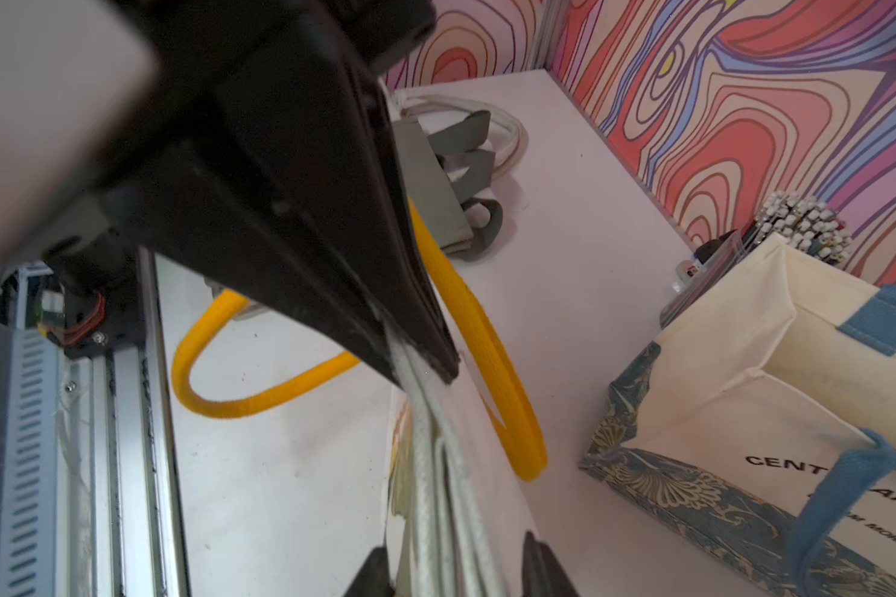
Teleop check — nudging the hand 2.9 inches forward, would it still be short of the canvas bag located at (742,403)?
yes

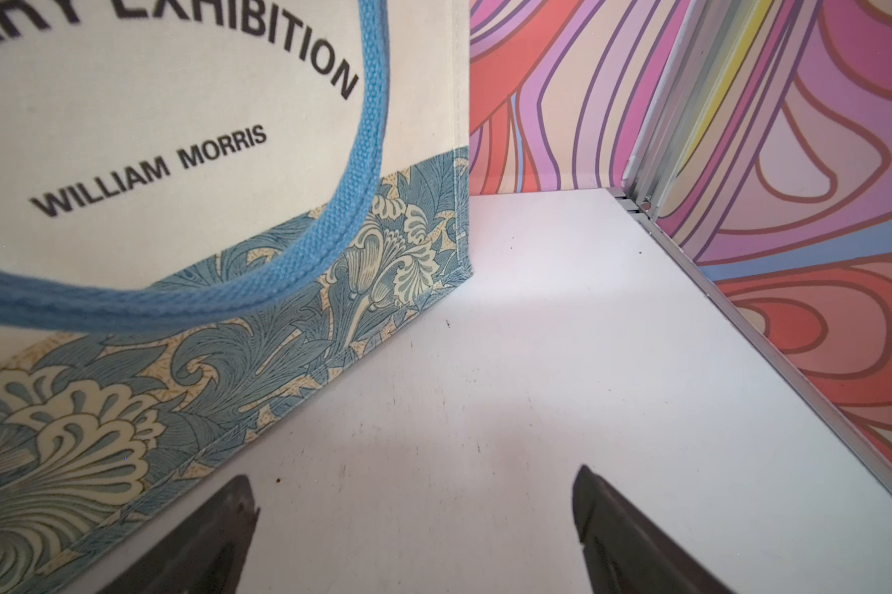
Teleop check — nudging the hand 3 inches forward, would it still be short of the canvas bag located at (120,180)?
no

